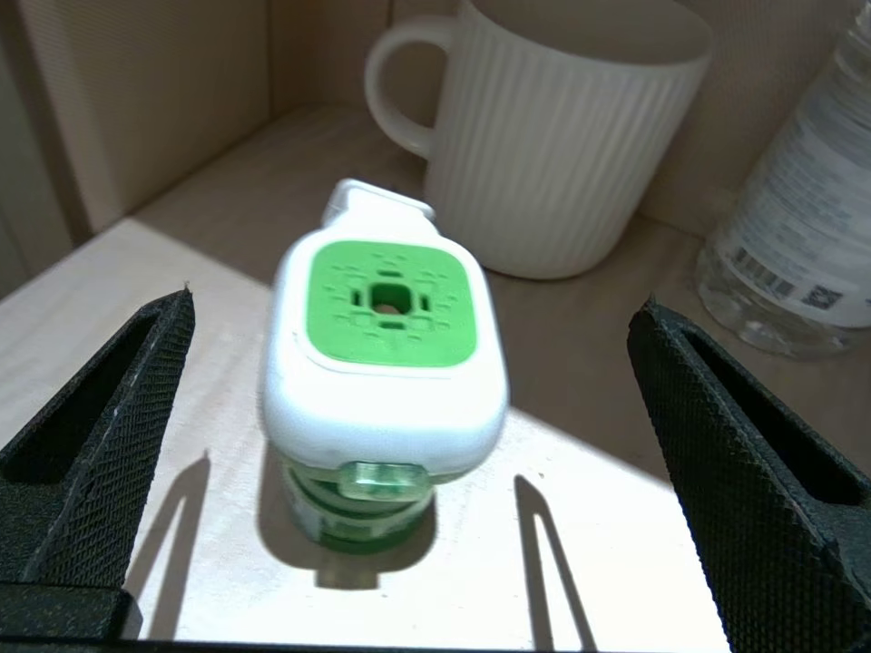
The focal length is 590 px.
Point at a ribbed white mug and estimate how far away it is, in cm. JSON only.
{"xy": [575, 71], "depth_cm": 17.5}
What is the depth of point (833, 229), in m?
0.19
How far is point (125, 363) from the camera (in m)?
0.10
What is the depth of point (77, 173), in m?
0.22
